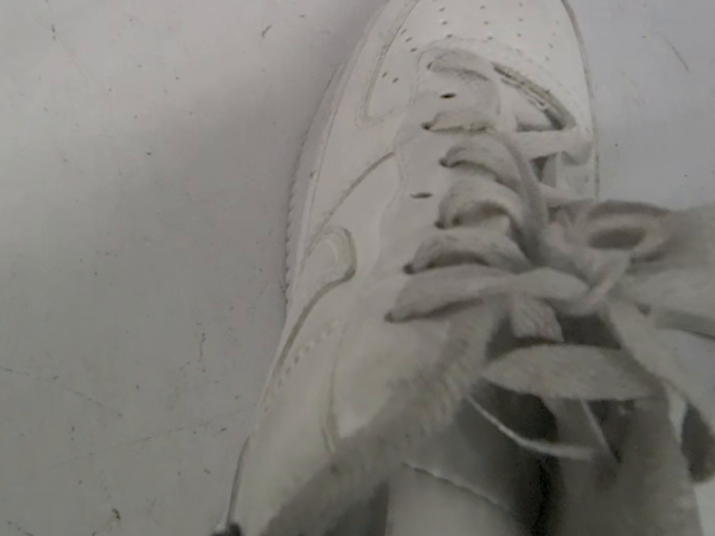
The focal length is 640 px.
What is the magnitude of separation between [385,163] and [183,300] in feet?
0.25

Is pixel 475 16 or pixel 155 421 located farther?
pixel 475 16

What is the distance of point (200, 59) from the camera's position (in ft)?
0.68

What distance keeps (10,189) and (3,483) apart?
76 mm

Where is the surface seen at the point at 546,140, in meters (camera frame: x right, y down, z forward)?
(0.047, -0.032, 0.177)

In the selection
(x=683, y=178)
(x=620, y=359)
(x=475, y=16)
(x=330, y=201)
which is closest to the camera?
(x=620, y=359)

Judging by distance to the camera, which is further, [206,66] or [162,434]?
[206,66]

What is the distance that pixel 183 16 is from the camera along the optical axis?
210 millimetres

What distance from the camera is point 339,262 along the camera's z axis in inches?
5.00

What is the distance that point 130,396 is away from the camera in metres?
0.17

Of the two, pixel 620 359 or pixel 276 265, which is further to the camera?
pixel 276 265

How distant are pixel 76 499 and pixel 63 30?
13.5cm

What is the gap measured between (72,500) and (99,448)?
0.01 metres

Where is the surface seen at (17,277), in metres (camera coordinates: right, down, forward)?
(-0.096, 0.003, 0.168)

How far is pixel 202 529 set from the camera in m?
0.17

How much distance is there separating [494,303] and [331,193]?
0.06 m

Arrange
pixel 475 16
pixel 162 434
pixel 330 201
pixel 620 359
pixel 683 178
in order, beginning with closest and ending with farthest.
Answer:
pixel 620 359 → pixel 330 201 → pixel 162 434 → pixel 475 16 → pixel 683 178

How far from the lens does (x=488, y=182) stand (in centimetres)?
13.7

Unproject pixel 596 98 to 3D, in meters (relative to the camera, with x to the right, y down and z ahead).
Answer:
(0.093, -0.066, 0.276)

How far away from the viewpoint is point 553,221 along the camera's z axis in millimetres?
141

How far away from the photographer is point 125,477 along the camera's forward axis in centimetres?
16.9

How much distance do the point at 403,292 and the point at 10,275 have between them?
120mm

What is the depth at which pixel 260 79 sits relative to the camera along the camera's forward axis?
0.22 meters
